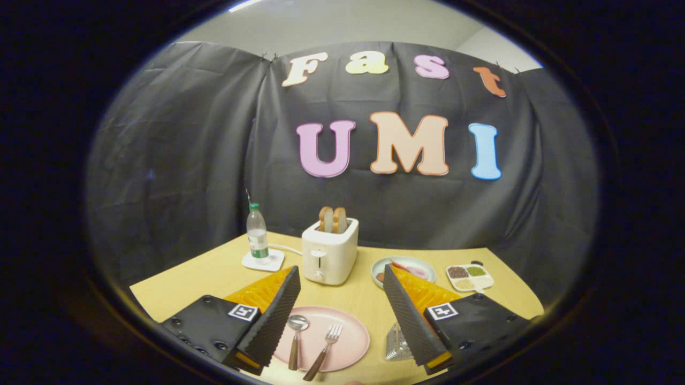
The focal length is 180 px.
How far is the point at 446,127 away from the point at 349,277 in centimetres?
76.0

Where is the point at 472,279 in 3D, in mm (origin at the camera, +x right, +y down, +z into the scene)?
(379, 275, 368)

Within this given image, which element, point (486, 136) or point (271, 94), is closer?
point (486, 136)

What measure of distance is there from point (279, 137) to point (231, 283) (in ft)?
2.552

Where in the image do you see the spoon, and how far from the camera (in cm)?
(297, 326), 25.2 cm

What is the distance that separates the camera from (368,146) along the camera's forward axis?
2.334 ft

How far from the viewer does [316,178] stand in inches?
31.21

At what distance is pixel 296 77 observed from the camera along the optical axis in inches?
29.77

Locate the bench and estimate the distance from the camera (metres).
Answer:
(214, 272), 0.383 metres

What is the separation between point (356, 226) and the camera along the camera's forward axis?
1.654 ft

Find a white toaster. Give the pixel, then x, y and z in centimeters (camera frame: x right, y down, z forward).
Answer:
(328, 256), at (-4.3, 16.5, 41.9)

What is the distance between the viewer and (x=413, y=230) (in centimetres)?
71.0

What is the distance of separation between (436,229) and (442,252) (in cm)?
12.5

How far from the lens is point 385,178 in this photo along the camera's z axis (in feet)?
2.336

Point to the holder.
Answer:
(394,344)

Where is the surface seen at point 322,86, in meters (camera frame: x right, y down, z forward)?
(-0.119, -0.667, 0.721)

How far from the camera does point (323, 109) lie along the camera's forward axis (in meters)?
0.744

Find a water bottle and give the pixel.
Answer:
(257,237)

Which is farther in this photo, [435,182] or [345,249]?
[435,182]

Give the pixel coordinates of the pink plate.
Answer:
(350,334)

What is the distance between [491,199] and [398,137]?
0.520m

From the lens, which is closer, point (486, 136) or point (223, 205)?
point (486, 136)

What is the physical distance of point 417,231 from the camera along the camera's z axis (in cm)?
70.5
